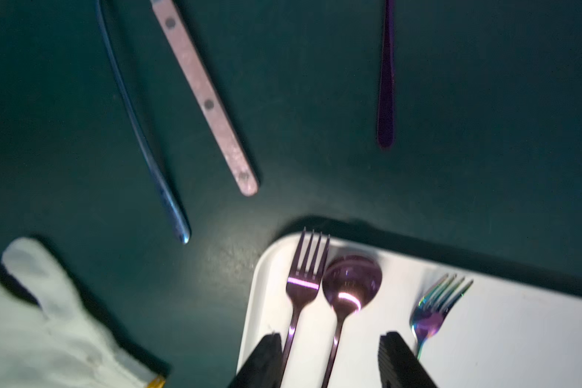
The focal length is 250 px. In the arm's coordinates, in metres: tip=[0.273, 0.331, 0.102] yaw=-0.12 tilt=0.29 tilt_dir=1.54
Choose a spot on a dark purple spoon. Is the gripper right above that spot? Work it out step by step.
Dark purple spoon: at (354, 275)
Where the gripper would land: (335, 273)
Gap right in the image ~ 0.012 m
Gap up in the image ~ -0.001 m
Image right, in the arm's axes = (cos(yaw), sin(yaw)) = (cos(-0.12), sin(-0.12)) = (0.993, -0.120)
Image up, in the arm's axes = (-sin(yaw), cos(yaw)) = (0.120, 0.993)
Move = gap right * image right + gap up * image up = 0.012 * (0.993, -0.120) + (-0.001) * (0.120, 0.993) = (0.012, -0.002) m
Target = tip + move = (0.273, 0.331) + (0.012, -0.002) = (0.285, 0.329) m
Distance to move = sqrt(0.012**2 + (-0.002)**2) = 0.012 m
Lined up (within 0.02 m)? 0.012 < 0.02, so yes
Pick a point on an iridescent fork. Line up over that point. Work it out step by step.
Iridescent fork: at (304, 281)
Where the gripper would land: (335, 273)
Gap right in the image ~ -0.023 m
Gap up in the image ~ -0.010 m
Image right, in the arm's axes = (cos(yaw), sin(yaw)) = (cos(-0.12), sin(-0.12)) = (0.993, -0.120)
Image up, in the arm's axes = (-sin(yaw), cos(yaw)) = (0.120, 0.993)
Move = gap right * image right + gap up * image up = -0.023 * (0.993, -0.120) + (-0.010) * (0.120, 0.993) = (-0.024, -0.007) m
Target = tip + move = (0.273, 0.331) + (-0.024, -0.007) = (0.249, 0.324) m
Distance to move = sqrt((-0.024)**2 + (-0.007)**2) = 0.025 m
Already lined up (within 0.02 m)? 0.025 >= 0.02, so no
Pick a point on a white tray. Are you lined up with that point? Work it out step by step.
White tray: at (551, 367)
Where the gripper would land: (335, 273)
Gap right in the image ~ 0.171 m
Gap up in the image ~ -0.078 m
Image right, in the arm's axes = (cos(yaw), sin(yaw)) = (cos(-0.12), sin(-0.12)) = (0.993, -0.120)
Image up, in the arm's axes = (-sin(yaw), cos(yaw)) = (0.120, 0.993)
Move = gap right * image right + gap up * image up = 0.171 * (0.993, -0.120) + (-0.078) * (0.120, 0.993) = (0.160, -0.098) m
Target = tip + move = (0.273, 0.331) + (0.160, -0.098) = (0.433, 0.233) m
Distance to move = sqrt(0.160**2 + (-0.098)**2) = 0.188 m
Lined up (within 0.02 m)? 0.188 >= 0.02, so no
